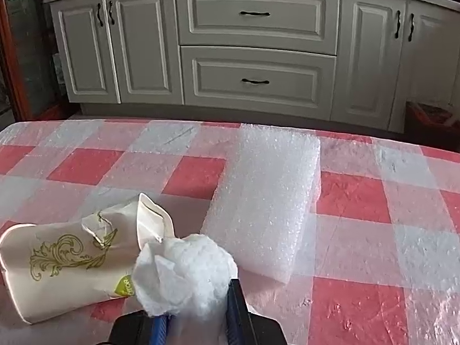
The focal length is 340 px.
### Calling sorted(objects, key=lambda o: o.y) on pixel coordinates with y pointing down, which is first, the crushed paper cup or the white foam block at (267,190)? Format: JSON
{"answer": "the white foam block"}

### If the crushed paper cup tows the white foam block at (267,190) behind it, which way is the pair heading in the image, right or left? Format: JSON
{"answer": "left"}

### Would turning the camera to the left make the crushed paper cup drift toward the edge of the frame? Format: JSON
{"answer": "no"}

